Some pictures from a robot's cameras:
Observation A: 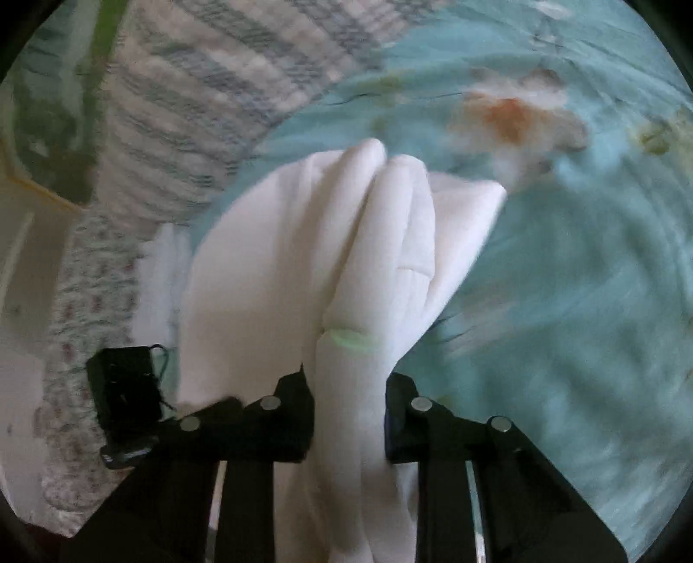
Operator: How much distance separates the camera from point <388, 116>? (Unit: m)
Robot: Point <388, 116> is at a depth of 0.21 m.
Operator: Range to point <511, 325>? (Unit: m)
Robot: The camera is separated from point <511, 325> by 0.11 m.
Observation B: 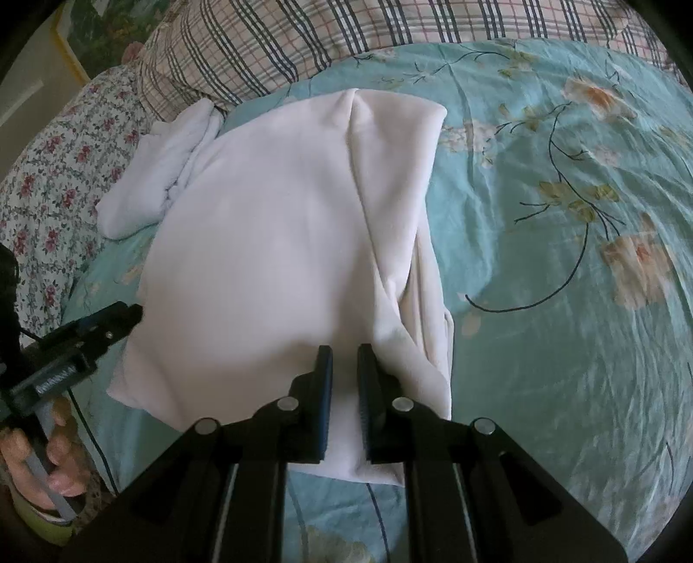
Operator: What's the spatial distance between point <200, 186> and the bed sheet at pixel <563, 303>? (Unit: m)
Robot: Point <200, 186> and the bed sheet at pixel <563, 303> are 0.28 m apart.
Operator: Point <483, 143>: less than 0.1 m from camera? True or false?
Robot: false
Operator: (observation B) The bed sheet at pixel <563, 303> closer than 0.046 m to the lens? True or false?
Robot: false
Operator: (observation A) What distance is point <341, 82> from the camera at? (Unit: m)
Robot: In camera coordinates, point <341, 82> has a depth of 0.24 m.
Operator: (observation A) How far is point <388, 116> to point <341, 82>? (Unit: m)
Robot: From point <388, 116> to point <341, 82> it is 0.10 m.
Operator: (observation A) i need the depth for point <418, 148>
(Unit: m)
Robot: From the lens, point <418, 148> is about 0.18 m away.
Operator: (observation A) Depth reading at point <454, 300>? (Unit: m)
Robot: In camera coordinates, point <454, 300> has a depth of 0.14 m.
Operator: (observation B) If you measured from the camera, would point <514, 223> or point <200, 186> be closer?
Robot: For point <514, 223> versus point <200, 186>, closer to the camera is point <514, 223>.
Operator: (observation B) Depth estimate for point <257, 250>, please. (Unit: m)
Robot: The photo places point <257, 250> at a depth of 0.15 m.
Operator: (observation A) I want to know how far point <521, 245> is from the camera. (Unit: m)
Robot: Point <521, 245> sits 0.11 m from the camera.
